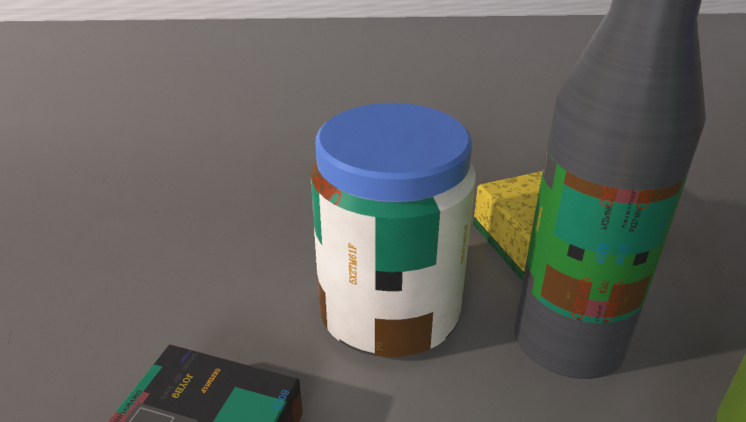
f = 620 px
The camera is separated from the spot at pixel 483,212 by 0.408 m.
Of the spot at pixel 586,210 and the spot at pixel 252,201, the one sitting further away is the spot at pixel 252,201.
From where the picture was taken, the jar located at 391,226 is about 0.274 m away.
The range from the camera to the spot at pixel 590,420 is 0.297 m.
